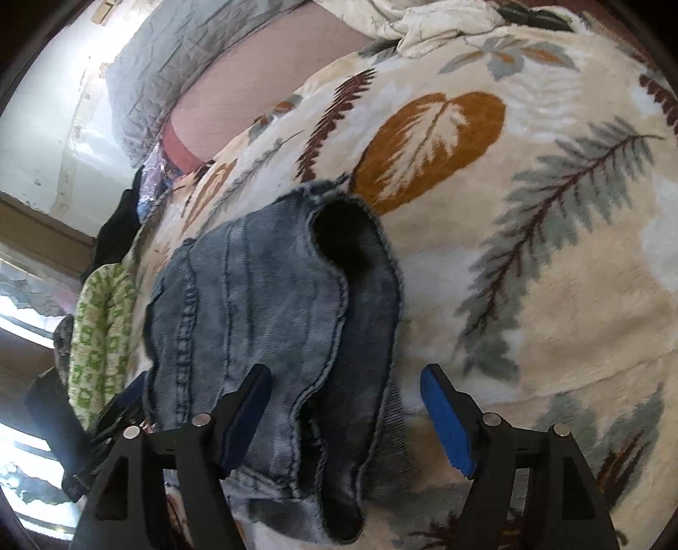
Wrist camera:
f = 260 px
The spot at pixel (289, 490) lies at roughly 0.08 m from the camera.
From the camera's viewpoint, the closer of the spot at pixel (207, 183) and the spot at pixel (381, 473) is the spot at pixel (381, 473).
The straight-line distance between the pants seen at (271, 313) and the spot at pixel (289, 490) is 0.08 m.
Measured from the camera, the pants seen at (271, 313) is 0.13 m away.
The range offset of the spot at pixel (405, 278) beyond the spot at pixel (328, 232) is 0.03 m.
